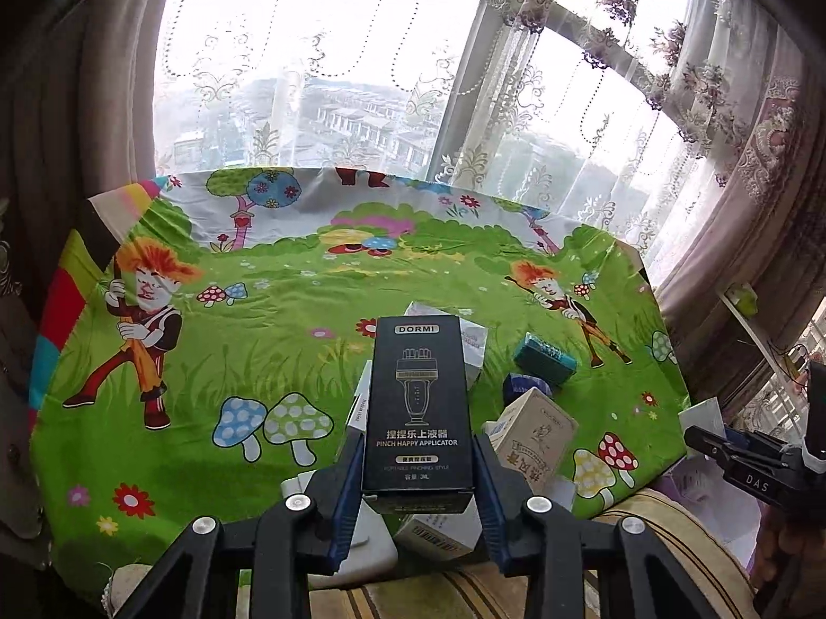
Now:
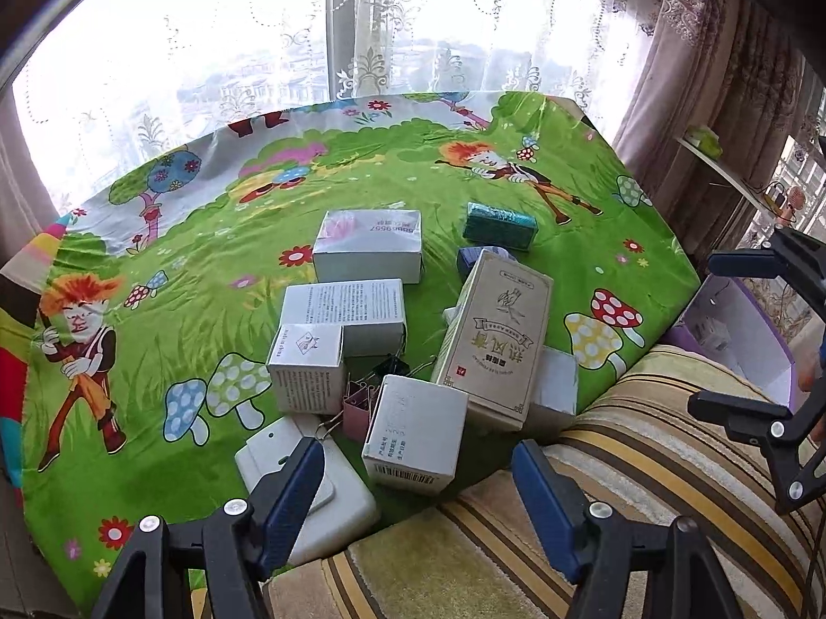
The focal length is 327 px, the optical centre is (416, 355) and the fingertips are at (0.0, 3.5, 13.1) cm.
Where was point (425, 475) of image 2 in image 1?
[450, 543]
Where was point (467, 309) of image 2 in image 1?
[509, 432]
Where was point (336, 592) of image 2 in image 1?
out of view
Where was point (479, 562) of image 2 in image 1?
out of view
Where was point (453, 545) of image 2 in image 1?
[453, 604]
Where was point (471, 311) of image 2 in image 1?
[512, 434]
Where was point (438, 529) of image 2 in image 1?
[443, 590]
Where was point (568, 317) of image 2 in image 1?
[578, 451]
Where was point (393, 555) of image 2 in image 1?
[405, 601]
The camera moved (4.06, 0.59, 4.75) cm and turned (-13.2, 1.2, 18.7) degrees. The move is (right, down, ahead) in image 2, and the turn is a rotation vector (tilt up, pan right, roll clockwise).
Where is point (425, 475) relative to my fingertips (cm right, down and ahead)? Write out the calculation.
Same point in image 1: (450, 543)
Lens distortion: too large to triangulate
Depth by eye ≈ 12.9 cm
Right of the camera ≈ 0.4 cm
Down from the camera ≈ 5.0 cm
From the fingertips = (right, down, depth) − fingertips = (0.4, 5.0, 12.9) − (0.0, 3.5, 13.1) = (0.4, 1.5, -0.2) cm
Between the fingers? maybe
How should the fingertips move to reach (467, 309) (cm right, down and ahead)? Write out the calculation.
Same point in image 1: (509, 432)
Lens distortion: too large to triangulate
Depth by eye ≈ 17.7 cm
Right of the camera = (x − centre x) × depth / focal length = (467 − 416) × 17.7 / 327 = 2.8 cm
Down from the camera = (y − centre y) × depth / focal length = (309 − 355) × 17.7 / 327 = -2.5 cm
From the fingertips = (right, down, depth) − fingertips = (2.8, -2.5, 17.7) − (0.0, 3.5, 13.1) = (2.8, -6.0, 4.6) cm
Between the fingers? no
